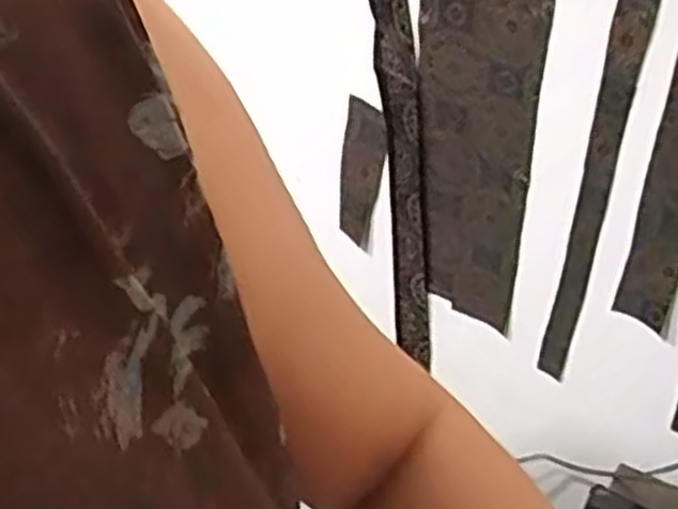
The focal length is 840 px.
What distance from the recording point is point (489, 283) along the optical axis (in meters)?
0.841

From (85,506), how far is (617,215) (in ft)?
1.959

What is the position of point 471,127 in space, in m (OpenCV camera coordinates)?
(0.118, -0.113, 0.749)

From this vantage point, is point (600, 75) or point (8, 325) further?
point (600, 75)

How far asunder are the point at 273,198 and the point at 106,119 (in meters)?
0.102

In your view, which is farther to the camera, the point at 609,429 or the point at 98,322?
the point at 609,429

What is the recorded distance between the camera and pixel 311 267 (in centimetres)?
34.9

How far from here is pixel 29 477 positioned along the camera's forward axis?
0.604ft

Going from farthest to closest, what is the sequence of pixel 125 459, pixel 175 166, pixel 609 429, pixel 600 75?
pixel 609 429 > pixel 600 75 > pixel 175 166 > pixel 125 459

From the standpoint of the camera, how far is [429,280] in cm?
88.0

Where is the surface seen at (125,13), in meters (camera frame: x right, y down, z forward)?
(-0.061, -0.068, 0.240)

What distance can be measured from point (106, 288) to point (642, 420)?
0.713 m

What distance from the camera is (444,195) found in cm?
80.8

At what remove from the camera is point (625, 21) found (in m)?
0.623

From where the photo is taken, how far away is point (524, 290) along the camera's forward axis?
82.0cm

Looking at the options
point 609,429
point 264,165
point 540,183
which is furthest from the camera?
point 609,429

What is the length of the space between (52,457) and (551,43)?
573 millimetres

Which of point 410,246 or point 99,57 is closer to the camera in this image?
point 99,57

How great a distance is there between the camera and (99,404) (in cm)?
20.6

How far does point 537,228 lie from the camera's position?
0.770 m

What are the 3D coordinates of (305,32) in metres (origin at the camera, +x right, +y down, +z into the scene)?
(-0.032, -0.210, 0.798)

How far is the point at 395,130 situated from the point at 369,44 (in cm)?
8.5

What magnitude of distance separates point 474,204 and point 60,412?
634 mm
